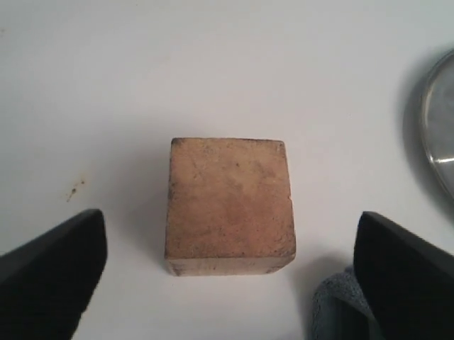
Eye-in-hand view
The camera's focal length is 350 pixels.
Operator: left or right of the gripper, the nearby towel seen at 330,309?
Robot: right
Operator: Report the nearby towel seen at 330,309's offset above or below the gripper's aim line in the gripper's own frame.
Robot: down by 11.6 centimeters
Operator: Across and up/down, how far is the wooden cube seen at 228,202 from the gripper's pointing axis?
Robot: right by 0.1 centimeters, down by 3.0 centimeters
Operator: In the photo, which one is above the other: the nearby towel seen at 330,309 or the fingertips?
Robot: the fingertips
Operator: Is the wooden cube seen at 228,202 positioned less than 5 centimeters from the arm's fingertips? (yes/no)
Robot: no
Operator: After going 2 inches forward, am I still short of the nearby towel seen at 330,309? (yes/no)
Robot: yes
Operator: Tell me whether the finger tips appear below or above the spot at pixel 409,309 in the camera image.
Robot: above
